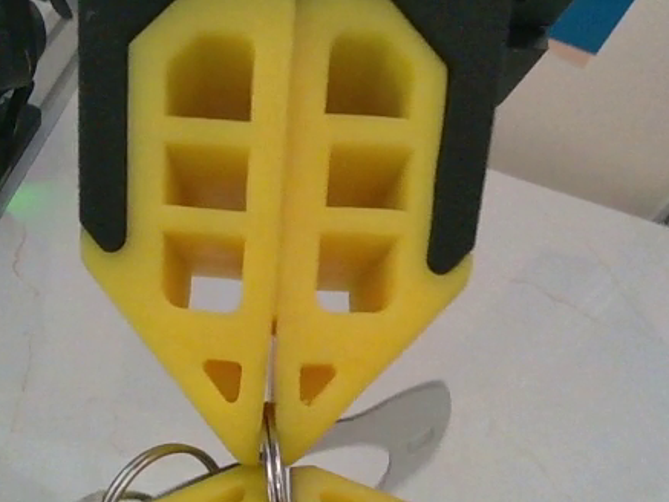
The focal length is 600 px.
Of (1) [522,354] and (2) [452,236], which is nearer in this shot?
(2) [452,236]

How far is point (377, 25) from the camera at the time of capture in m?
0.074

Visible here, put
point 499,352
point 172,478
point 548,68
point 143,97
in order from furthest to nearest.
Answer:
point 548,68 → point 499,352 → point 172,478 → point 143,97

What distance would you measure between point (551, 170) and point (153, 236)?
0.759 metres

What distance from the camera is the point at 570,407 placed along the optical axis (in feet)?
1.466

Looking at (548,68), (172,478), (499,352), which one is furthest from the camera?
(548,68)

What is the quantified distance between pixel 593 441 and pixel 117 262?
17.05 inches

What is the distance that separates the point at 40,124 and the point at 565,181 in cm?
61.1

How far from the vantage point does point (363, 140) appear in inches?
2.97

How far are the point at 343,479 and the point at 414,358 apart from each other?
346 millimetres

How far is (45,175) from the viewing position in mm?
414

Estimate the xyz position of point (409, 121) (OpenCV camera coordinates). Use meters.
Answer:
(0.009, -0.016, 0.076)

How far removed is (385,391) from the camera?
1.281ft

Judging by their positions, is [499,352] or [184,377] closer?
[184,377]

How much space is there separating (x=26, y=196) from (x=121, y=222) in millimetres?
370

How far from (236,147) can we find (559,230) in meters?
0.615

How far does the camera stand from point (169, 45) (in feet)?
0.234

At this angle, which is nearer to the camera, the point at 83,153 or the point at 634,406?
the point at 83,153

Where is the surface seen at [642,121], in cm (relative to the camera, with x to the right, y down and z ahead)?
(35.2, -14.8, 73.1)

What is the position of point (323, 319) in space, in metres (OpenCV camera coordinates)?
(-0.001, 0.009, 0.078)

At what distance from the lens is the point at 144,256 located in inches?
2.92

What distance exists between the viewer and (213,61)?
0.247 ft

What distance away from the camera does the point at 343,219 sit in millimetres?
76
